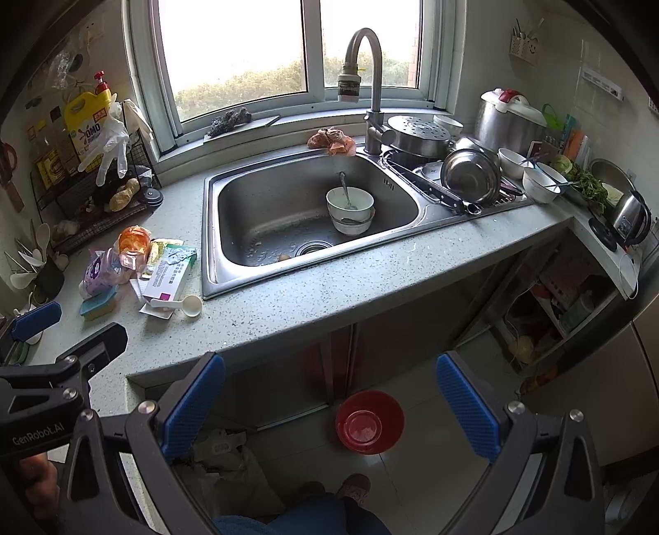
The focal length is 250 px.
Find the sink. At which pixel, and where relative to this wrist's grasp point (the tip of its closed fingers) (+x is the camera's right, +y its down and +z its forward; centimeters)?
(255, 214), offset (-21.3, -22.4, 53.8)

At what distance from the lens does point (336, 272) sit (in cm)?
35.7

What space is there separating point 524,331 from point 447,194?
0.901m

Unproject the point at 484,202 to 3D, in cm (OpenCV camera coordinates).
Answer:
(32.9, -17.0, 45.2)

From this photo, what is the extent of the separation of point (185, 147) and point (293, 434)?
3.451 feet

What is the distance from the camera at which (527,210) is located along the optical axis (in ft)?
1.522

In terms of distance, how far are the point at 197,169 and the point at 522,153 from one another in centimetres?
101.9

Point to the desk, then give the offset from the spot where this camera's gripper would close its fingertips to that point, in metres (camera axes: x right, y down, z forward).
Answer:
(329,296), offset (-0.003, -0.016, 0.202)

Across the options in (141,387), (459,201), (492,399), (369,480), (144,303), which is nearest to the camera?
(492,399)

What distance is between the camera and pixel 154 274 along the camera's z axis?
0.322 m

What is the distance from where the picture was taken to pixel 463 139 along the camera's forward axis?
0.566 metres

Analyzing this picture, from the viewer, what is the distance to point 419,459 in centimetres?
75.3

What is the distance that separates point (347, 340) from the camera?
1.494ft

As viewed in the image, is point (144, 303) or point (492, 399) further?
point (144, 303)

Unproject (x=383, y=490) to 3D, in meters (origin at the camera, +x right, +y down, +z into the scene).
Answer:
(0.196, 0.782, 0.686)

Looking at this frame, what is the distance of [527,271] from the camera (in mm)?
745

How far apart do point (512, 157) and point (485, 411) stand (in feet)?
2.711

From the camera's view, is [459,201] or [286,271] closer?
[286,271]

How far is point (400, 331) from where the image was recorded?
21.90 inches
